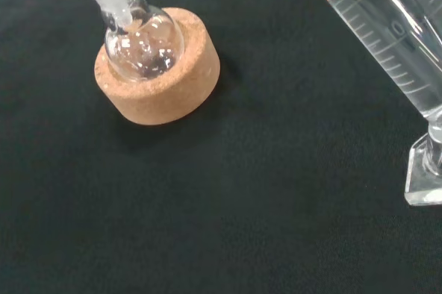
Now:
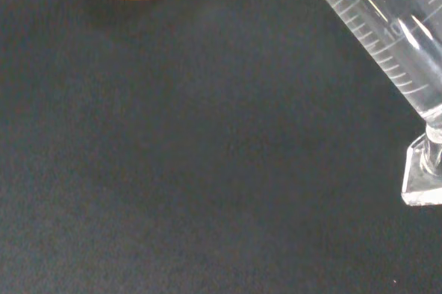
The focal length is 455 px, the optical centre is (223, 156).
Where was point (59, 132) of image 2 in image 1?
[89, 253]
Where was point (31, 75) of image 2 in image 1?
[67, 204]
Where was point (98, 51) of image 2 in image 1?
[129, 173]
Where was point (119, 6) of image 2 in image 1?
[148, 133]
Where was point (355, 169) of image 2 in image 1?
[404, 249]
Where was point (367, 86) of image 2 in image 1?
[397, 165]
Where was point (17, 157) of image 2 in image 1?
[47, 284]
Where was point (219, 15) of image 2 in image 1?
[239, 125]
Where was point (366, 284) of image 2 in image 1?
out of view
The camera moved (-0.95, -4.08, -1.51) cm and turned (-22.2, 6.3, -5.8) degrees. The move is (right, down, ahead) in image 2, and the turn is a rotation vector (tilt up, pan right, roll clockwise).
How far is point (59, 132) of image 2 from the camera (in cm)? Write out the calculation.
Same point in image 1: (89, 253)
Lens distortion: small
With the camera's turn undone = (89, 253) rotated by (22.2, -6.3, 5.8) degrees = (32, 57)
Disparity in y = 57 - 132 = -75 px
Pixels from centre = 57 - 156 = -99 px
Depth = (focal length * move down - pixels from centre * move ahead) / disparity = (455 * (-4.08) - (-99) * (-1.51)) / (-75) = (-1856.4 - 149.49) / (-75) = -2005.89 / (-75) = 26.7 cm
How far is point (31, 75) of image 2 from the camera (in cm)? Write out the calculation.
Same point in image 1: (67, 204)
Lens distortion: small
With the camera's turn undone = (67, 204) rotated by (22.2, -6.3, 5.8) degrees = (5, 1)
Disparity in y = 1 - 75 = -74 px
Pixels from centre = 1 - 156 = -155 px
Depth = (focal length * move down - pixels from centre * move ahead) / disparity = (455 * (-4.08) - (-155) * (-1.51)) / (-74) = (-1856.4 - 234.05) / (-74) = -2090.45 / (-74) = 28.2 cm
